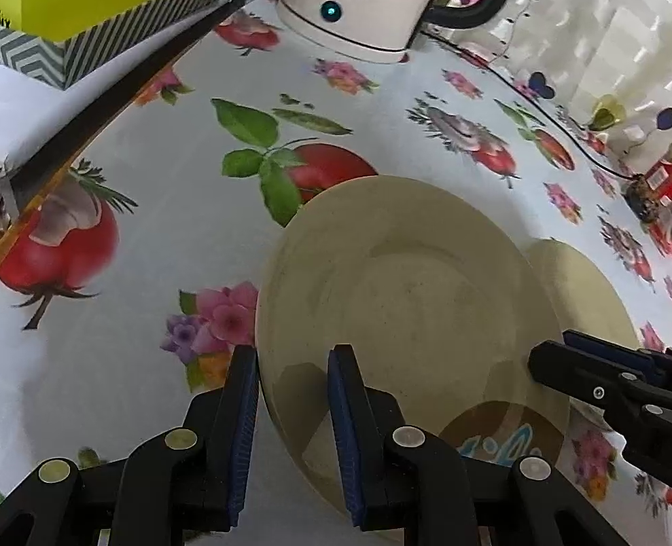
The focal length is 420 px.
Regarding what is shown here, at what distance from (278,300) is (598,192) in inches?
19.05

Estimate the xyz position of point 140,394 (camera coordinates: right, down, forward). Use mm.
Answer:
(-75, 49, 145)

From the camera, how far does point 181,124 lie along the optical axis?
8.83 inches

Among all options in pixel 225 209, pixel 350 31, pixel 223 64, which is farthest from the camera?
pixel 350 31

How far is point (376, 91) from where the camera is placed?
33.2 centimetres

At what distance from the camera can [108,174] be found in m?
0.186

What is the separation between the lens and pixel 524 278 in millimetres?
182

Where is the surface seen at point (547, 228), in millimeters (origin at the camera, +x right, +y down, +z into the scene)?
(184, -36, 328)

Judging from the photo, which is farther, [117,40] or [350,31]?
[350,31]

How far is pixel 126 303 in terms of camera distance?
16.1cm

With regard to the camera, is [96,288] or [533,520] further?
[96,288]

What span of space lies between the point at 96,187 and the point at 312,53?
0.772 feet

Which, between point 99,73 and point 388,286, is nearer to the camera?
point 388,286

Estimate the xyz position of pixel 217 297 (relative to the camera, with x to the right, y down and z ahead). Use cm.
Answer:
(-5.2, 1.1, 18.0)

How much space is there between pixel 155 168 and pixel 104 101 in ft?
0.331

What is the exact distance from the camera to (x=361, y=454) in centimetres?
7.6

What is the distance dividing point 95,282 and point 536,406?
19.5 centimetres

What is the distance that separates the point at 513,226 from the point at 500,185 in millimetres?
46

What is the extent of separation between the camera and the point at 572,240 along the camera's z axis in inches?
13.32

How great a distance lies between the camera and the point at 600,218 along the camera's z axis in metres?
0.401

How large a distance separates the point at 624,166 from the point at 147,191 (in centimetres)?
71.4

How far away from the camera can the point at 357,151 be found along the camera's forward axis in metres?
0.273

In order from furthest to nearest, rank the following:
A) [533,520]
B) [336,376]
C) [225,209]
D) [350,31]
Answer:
1. [350,31]
2. [225,209]
3. [336,376]
4. [533,520]
